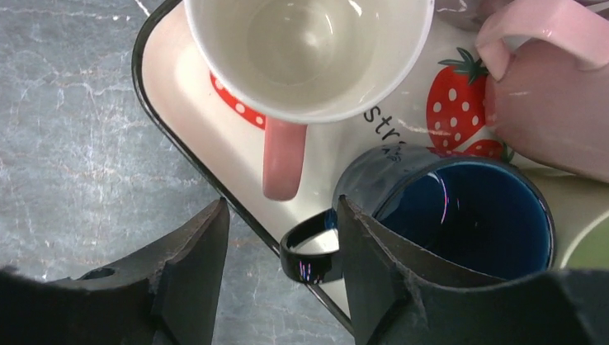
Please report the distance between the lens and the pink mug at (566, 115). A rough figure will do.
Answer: 16 cm.
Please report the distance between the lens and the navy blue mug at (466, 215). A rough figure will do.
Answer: 23 cm.
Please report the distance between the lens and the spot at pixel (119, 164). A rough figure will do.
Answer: 22 cm.
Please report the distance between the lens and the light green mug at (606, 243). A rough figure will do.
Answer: 21 cm.
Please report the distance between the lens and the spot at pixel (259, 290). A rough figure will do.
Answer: 25 cm.
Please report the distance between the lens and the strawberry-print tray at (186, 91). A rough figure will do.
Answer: 21 cm.
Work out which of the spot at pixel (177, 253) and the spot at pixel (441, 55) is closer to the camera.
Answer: The spot at pixel (177, 253).
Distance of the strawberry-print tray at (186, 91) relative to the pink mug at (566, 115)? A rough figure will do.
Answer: 19 cm.
